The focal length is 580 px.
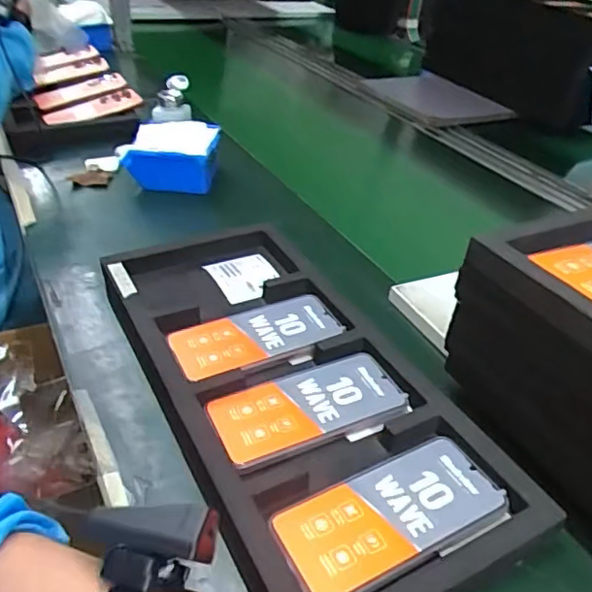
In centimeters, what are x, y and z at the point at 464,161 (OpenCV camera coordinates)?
(36.7, -29.3, 126.2)

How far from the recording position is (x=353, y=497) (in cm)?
43.9

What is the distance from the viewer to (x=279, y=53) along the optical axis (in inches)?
68.54

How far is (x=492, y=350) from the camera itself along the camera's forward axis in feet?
1.602

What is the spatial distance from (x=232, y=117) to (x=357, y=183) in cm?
39.9

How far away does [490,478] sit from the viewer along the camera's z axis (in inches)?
18.03

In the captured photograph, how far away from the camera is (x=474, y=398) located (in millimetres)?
533

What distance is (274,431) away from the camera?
492 mm

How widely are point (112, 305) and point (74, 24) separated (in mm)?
1007

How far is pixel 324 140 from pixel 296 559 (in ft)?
4.407

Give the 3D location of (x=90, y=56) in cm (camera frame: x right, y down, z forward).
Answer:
(-43.4, -50.6, 122.4)

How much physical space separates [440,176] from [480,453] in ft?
3.353

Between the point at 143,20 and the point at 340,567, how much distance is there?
71.74 inches

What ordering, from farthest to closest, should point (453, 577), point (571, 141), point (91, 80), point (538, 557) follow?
point (571, 141) > point (91, 80) > point (538, 557) > point (453, 577)

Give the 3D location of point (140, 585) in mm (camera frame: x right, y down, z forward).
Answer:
(-82, 152, 303)

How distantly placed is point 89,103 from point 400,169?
765 millimetres

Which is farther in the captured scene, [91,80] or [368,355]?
[91,80]

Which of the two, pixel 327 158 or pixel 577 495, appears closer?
pixel 577 495

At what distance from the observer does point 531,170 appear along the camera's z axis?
45.96 inches

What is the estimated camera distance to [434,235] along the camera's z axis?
1.508 meters

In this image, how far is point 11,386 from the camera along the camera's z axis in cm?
93.8

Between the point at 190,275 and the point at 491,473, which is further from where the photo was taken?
the point at 190,275

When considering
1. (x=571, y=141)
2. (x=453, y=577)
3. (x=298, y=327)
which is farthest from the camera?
(x=571, y=141)
